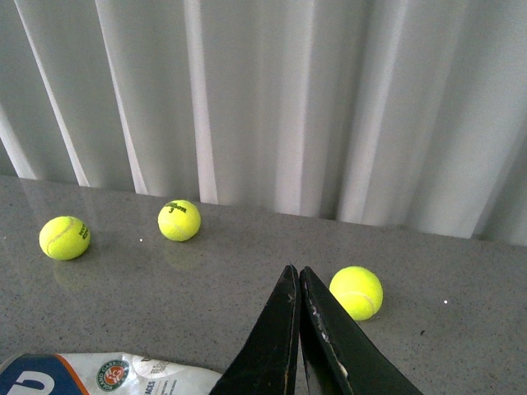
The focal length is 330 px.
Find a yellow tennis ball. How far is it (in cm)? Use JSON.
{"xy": [356, 287], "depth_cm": 40.3}
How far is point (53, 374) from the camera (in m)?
0.316
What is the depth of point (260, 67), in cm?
51.8
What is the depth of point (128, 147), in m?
0.617
